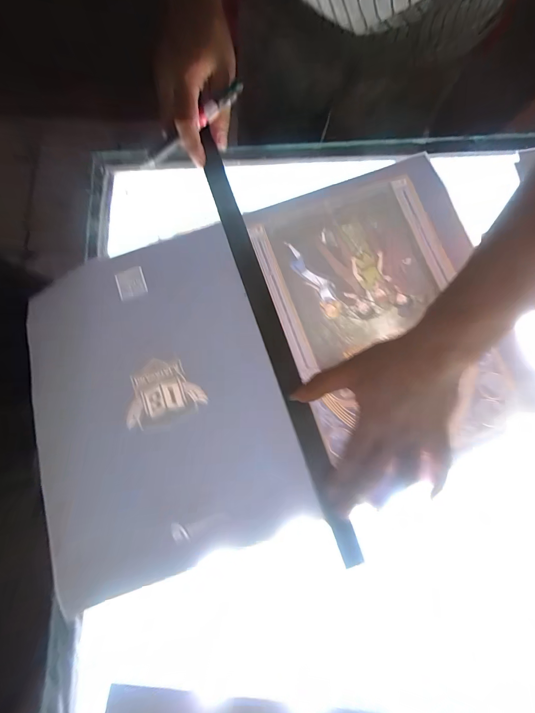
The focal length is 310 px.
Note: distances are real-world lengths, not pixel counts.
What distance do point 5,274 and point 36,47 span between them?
73.8 centimetres

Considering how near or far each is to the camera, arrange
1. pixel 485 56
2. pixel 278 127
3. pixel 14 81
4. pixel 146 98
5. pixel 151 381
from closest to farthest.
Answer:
1. pixel 151 381
2. pixel 278 127
3. pixel 485 56
4. pixel 14 81
5. pixel 146 98

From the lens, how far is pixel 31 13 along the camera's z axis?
917 mm

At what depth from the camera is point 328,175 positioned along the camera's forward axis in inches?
17.46

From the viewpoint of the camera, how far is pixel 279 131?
579mm

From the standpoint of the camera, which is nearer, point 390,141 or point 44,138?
point 390,141

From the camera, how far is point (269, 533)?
274mm

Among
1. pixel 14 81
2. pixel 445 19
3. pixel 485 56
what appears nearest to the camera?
pixel 445 19

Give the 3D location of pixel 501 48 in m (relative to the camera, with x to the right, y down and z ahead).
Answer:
(0.576, -0.755, 0.721)

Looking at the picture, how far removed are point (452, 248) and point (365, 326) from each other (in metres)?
0.130

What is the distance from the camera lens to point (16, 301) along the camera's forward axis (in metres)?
0.842

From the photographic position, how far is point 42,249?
3.270 feet

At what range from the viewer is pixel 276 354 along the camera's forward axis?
12.04 inches

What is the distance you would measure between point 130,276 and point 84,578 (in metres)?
0.280

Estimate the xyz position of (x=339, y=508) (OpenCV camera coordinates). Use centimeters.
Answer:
(6.5, 13.7, 27.7)

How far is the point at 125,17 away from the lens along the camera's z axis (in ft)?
3.429

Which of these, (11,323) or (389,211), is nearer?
(389,211)

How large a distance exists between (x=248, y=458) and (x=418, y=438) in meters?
0.153

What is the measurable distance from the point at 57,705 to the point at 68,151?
1.346 meters

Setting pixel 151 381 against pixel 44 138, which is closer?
pixel 151 381

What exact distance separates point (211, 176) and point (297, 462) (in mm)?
310

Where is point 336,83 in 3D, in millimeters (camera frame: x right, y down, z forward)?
(102, -398, 438)

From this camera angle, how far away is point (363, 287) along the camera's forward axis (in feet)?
1.026
